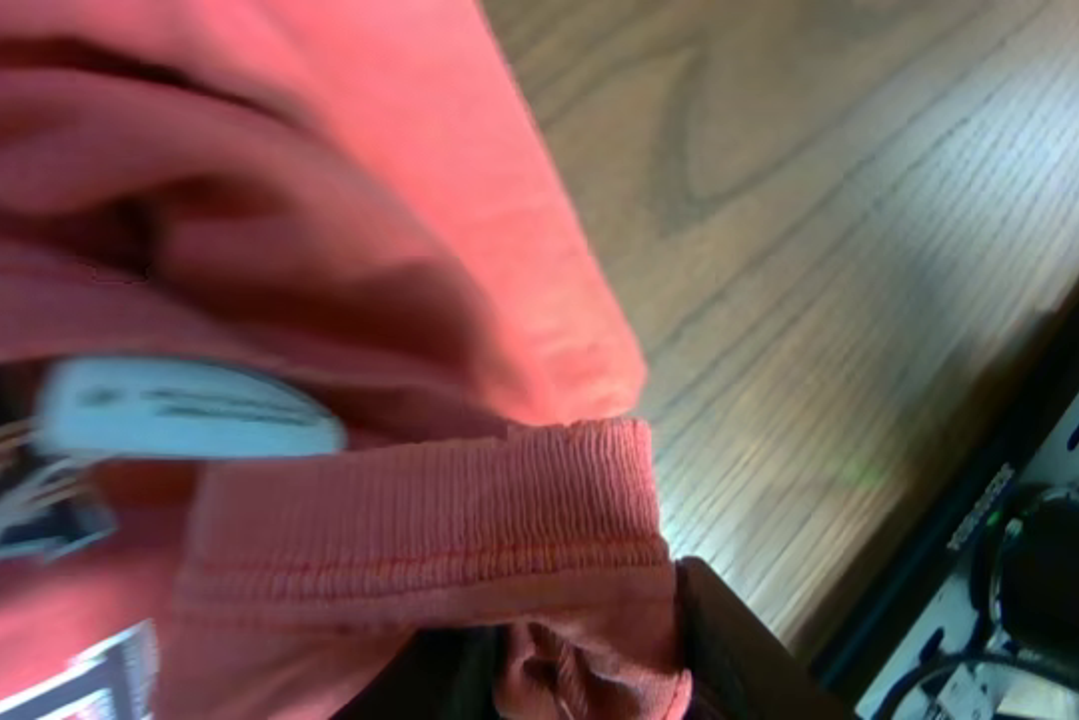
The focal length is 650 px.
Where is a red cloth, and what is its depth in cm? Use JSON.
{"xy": [256, 197], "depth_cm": 12.3}
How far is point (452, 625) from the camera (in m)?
0.072
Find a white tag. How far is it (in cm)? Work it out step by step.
Location: (122, 407)
Edges: (189, 361), (189, 457)
Size in pixels = 457 − 361 = 96 px
Real size ≈ 1.6 cm
Depth = focal length × real size ÷ size in pixels = 650 × 1.6 ÷ 96 = 10.8 cm
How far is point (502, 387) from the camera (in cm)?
14.9
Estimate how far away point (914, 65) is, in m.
0.254
